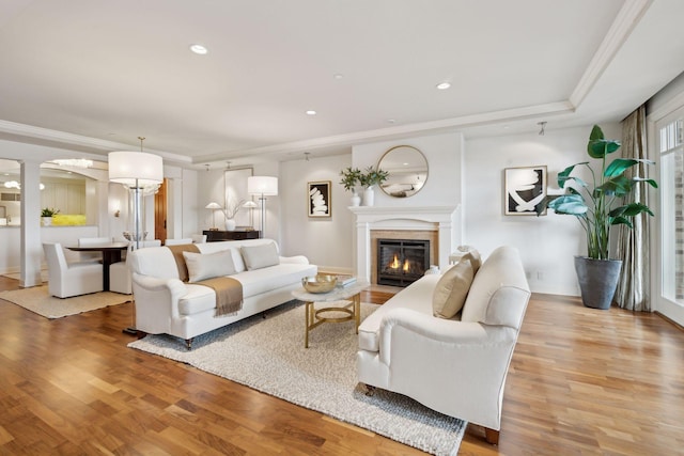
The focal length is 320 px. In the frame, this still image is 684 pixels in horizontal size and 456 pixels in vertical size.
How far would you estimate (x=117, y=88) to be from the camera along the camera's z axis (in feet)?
11.3

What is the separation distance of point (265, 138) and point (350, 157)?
166cm

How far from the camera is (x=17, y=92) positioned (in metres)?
3.53

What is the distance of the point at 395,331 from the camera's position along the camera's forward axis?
183cm

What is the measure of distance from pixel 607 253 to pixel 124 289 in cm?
660

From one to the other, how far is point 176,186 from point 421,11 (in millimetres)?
7107

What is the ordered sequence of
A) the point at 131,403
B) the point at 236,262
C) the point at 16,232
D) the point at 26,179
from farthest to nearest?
the point at 16,232, the point at 26,179, the point at 236,262, the point at 131,403

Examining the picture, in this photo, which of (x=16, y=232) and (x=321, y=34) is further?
(x=16, y=232)

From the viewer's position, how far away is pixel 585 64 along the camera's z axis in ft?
9.76

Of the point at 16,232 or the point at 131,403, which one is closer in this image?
the point at 131,403

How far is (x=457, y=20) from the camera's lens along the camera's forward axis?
2328 millimetres

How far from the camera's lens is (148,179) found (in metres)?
3.32

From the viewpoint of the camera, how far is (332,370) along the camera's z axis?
7.72 feet

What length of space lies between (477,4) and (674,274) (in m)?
3.72

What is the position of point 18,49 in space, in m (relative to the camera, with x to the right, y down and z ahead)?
(-2.72, -1.50, 2.67)

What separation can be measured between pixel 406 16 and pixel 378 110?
6.27ft

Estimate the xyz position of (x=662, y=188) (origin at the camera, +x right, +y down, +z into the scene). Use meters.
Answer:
(3.66, -0.45, 3.62)

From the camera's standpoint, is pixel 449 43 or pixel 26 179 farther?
pixel 26 179

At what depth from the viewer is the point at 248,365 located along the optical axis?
2426mm

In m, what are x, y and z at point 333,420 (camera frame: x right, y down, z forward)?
(-0.05, 1.09, 1.80)

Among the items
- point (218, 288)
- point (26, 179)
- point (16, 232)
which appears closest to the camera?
point (218, 288)

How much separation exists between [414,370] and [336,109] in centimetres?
338

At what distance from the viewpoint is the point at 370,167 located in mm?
5375
